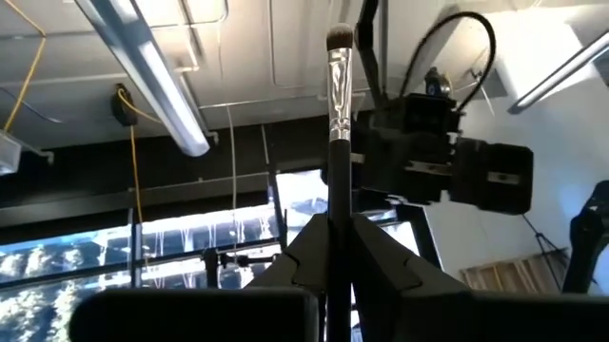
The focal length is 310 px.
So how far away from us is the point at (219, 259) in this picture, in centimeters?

124.4 centimeters

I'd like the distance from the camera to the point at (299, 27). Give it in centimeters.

235.1 centimeters

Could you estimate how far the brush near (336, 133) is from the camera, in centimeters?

11.1 centimeters

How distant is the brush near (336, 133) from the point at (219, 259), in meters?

1.245 meters

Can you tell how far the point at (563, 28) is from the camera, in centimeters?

275.5 centimeters

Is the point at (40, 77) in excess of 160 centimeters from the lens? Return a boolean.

True

